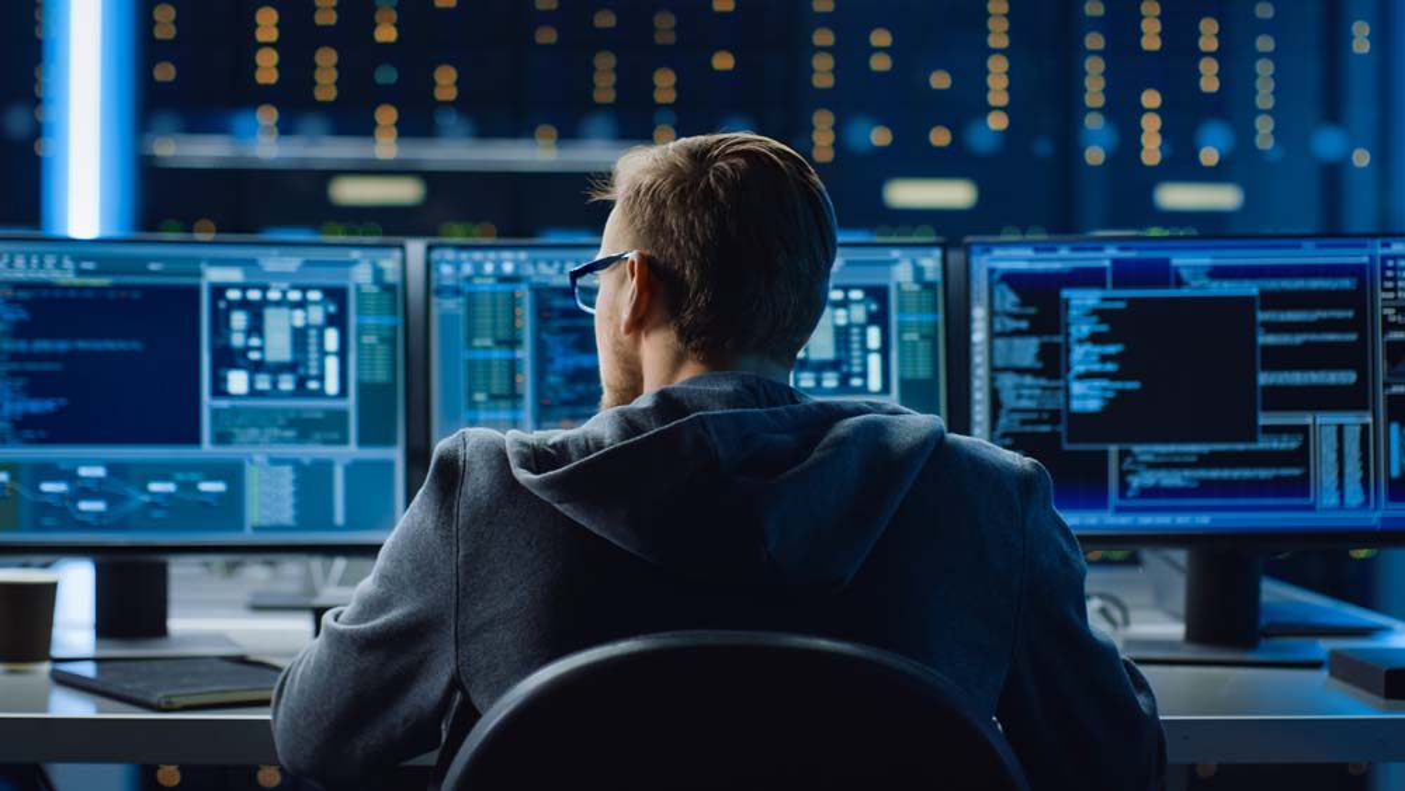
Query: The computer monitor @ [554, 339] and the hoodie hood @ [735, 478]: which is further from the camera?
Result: Looks like the computer monitor.
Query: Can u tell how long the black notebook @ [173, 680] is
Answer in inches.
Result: Looks like 8.1 in.
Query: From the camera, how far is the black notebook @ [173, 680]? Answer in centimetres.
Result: Approximately 195.6 cm.
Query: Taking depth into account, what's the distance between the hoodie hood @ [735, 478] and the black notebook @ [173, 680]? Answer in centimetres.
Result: Looks like 71.1 cm.
